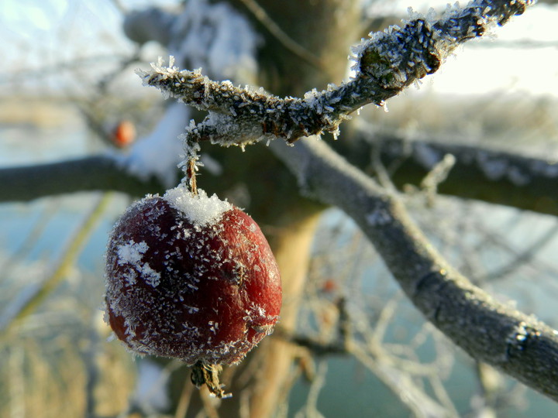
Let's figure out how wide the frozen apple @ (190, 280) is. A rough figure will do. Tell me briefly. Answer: The estimated width of the frozen apple @ (190, 280) is 3 cm.
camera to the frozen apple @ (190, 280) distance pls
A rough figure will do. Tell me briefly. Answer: The depth of the frozen apple @ (190, 280) is 9 cm.
